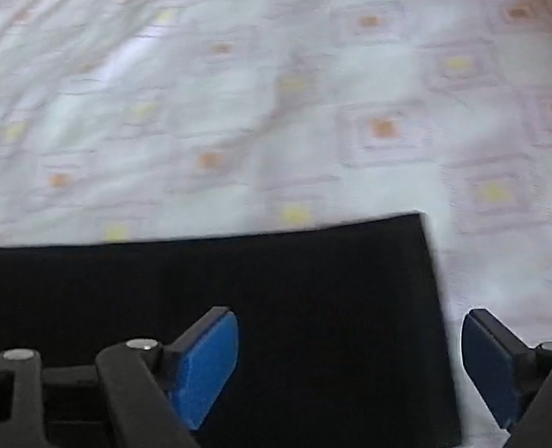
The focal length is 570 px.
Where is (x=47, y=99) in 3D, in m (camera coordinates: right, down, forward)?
(-0.149, -0.077, 0.338)

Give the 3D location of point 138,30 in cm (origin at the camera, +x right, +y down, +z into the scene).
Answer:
(-9.4, -12.5, 35.4)

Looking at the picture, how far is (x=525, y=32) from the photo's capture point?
280 millimetres

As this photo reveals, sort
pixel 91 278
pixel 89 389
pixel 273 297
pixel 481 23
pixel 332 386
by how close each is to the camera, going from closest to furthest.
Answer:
1. pixel 89 389
2. pixel 332 386
3. pixel 273 297
4. pixel 91 278
5. pixel 481 23

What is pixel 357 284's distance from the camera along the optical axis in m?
0.218

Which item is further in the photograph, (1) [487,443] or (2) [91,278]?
(2) [91,278]

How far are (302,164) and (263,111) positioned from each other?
44 mm

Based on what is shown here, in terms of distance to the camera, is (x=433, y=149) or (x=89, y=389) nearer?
(x=89, y=389)

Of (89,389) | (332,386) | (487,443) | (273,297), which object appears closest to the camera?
(89,389)

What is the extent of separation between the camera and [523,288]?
0.687 ft

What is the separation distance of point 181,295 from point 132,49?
18.4 cm

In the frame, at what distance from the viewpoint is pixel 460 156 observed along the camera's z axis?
24.9 cm

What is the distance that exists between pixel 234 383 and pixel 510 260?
121 mm

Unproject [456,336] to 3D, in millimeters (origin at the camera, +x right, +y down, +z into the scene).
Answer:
(67, 43, 202)

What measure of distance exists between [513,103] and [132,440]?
24.8 cm

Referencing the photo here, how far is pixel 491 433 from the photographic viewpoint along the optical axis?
182mm

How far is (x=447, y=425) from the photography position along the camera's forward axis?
0.185 m

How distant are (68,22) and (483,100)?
29.7 cm

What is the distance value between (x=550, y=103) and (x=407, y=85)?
73 mm

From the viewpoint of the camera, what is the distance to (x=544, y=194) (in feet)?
0.748

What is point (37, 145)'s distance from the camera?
12.50 inches

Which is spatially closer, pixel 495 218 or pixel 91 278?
pixel 495 218

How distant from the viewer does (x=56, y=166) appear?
1.002ft
